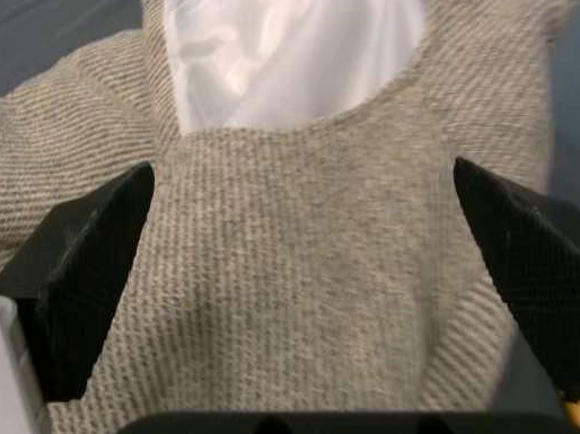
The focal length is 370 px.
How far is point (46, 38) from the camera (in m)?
0.401
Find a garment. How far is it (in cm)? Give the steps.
Pixel: (282, 50)
Opposite edges: (171, 74), (425, 3)
Apparent size = sqrt((425 - 171)**2 + (74 - 3)**2) = 264 px
Physical size ~ 19.7 cm
Distance from the camera = focal length * physical size / apparent size = 370 * 19.7 / 264 = 27.6 cm
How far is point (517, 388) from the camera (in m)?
0.247
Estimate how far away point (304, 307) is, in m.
0.179
